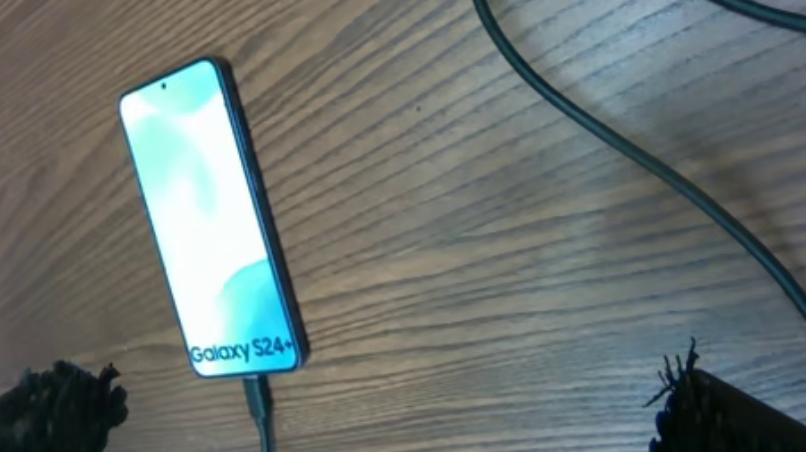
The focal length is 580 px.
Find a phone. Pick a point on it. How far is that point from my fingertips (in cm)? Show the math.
Where the fingertips would meet: pixel (388, 397), depth: about 9.5 cm
Phone: pixel (183, 115), depth: about 28.9 cm
Forward = object depth - fingertip depth = 28.9 - 9.5 = 19.4 cm
Right of the fingertips: about -10.3 cm
Down from the fingertips: about -7.0 cm
Straight-line distance = sqrt(forward^2 + right^2 + down^2) = sqrt(19.4^2 + (-10.3)^2 + (-7.0)^2) = 23.1 cm
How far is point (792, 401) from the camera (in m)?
0.201
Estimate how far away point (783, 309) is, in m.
0.198
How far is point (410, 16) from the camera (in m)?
0.241
